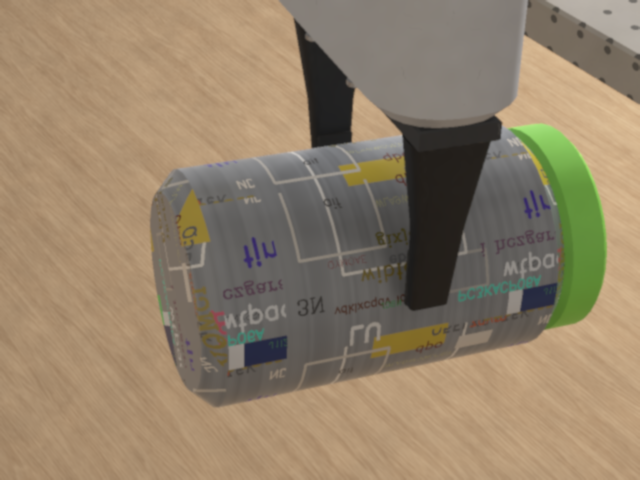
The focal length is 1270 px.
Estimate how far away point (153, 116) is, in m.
2.239
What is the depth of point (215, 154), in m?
2.154
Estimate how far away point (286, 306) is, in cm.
35.9
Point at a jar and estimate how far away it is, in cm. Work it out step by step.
Location: (334, 263)
Edges: (157, 296), (601, 207)
Apparent size = √((601 - 157)² + (296 - 207)²) = 453 px
True size ≈ 14.2 cm
Distance from the camera = focal length · true size / apparent size = 1270 · 14.2 / 453 = 39.8 cm
